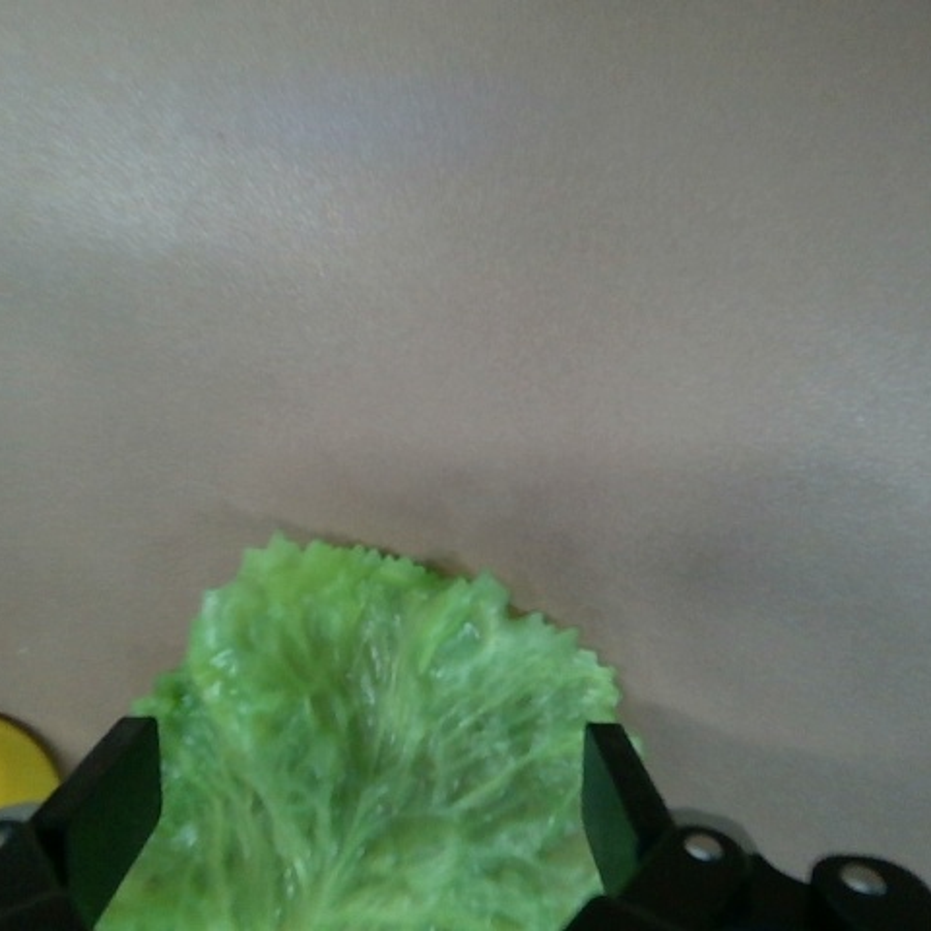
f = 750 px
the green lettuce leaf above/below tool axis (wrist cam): 0.4 centimetres up
